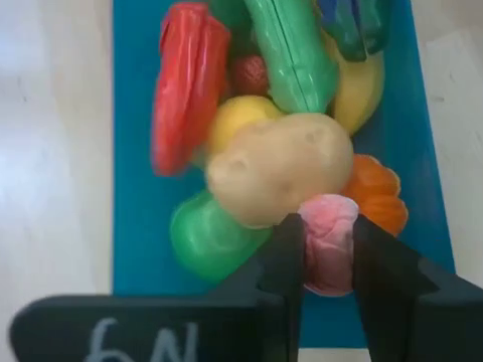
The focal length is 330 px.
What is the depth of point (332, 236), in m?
0.095
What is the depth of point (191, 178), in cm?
17.5
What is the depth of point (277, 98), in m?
0.148
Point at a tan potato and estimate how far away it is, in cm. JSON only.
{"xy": [283, 164], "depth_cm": 11.6}
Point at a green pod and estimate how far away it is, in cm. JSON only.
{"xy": [301, 66], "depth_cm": 14.0}
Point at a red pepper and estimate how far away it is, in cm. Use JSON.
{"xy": [195, 38], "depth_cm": 13.9}
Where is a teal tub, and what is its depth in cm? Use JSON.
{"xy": [394, 136], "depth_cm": 17.5}
